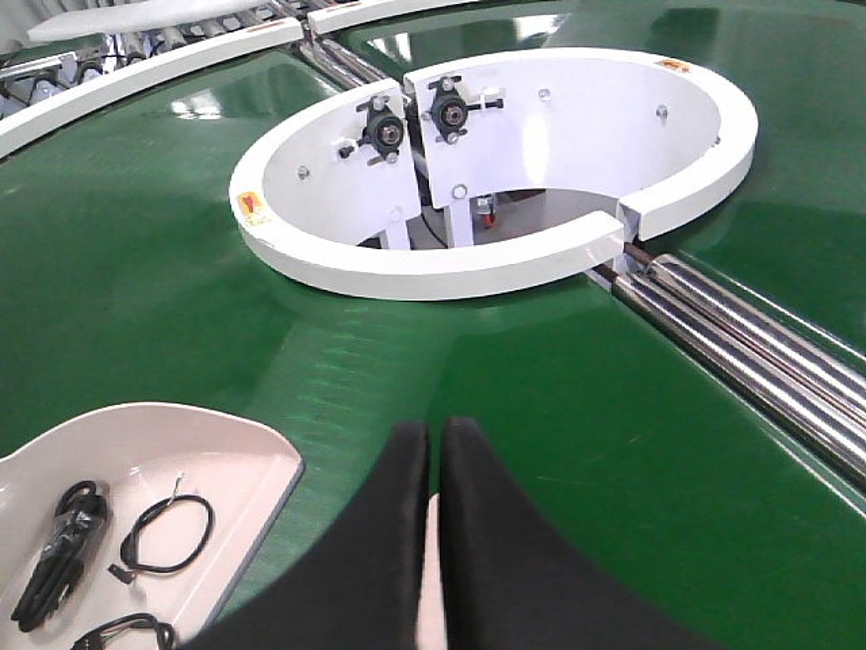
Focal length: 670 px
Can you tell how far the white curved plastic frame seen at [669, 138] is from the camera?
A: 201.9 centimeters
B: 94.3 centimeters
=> B
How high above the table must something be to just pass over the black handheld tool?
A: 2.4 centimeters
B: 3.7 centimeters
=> A
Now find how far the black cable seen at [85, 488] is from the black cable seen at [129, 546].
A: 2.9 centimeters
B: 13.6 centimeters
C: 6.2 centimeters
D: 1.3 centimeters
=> C
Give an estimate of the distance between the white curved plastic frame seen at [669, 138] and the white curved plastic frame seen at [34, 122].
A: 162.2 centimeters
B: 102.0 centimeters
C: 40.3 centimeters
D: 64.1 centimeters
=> B
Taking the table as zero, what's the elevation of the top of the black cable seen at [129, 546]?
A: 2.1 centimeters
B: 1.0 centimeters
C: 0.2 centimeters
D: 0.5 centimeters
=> A
